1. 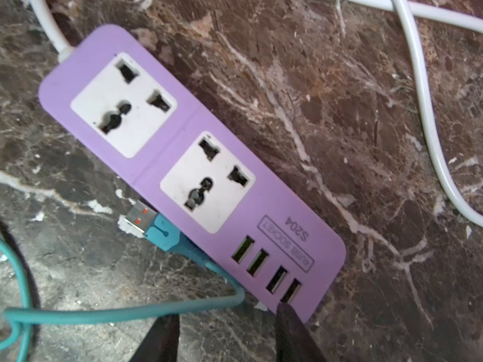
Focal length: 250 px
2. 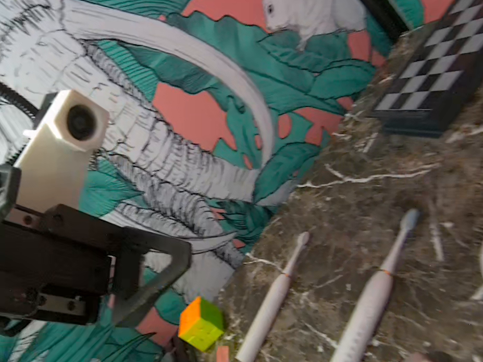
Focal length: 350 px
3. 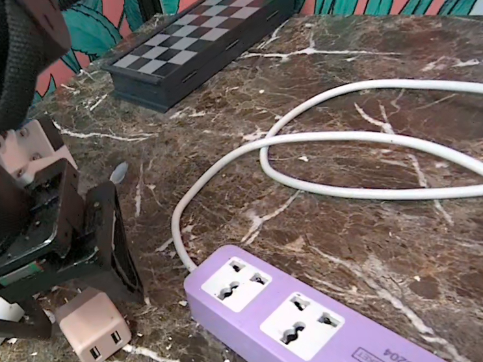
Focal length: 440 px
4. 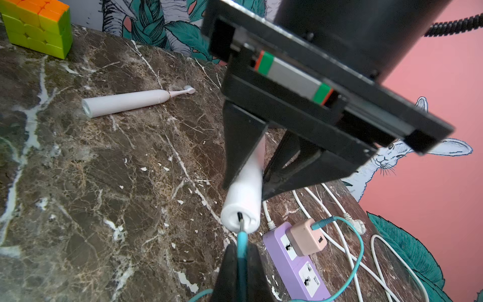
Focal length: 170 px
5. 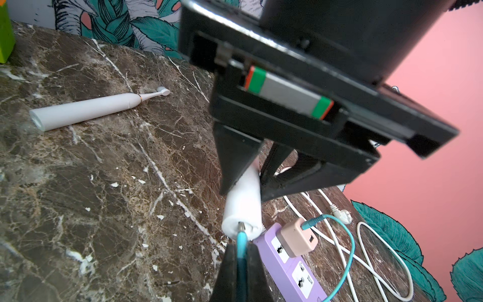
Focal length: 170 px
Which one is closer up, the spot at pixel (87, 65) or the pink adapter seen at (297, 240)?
pink adapter seen at (297, 240)
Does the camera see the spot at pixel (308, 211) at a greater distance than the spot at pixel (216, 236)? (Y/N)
Y
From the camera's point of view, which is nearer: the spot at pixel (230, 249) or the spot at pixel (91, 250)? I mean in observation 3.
spot at pixel (91, 250)
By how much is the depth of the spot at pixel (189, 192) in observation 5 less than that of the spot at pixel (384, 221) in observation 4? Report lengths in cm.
28.2
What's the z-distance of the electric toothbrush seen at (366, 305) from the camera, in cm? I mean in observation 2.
36.7
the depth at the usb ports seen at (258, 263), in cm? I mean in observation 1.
12.2
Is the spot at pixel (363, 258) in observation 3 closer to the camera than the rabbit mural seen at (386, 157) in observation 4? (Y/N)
Y
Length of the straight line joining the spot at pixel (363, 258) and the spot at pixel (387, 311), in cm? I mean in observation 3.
4.5
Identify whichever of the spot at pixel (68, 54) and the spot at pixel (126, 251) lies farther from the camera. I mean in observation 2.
spot at pixel (68, 54)
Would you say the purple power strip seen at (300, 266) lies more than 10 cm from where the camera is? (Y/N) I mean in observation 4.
Y
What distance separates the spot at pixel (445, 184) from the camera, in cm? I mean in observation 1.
18.6
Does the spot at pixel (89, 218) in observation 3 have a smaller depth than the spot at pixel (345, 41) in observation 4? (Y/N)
N
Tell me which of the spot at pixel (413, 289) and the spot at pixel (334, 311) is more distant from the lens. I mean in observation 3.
spot at pixel (413, 289)
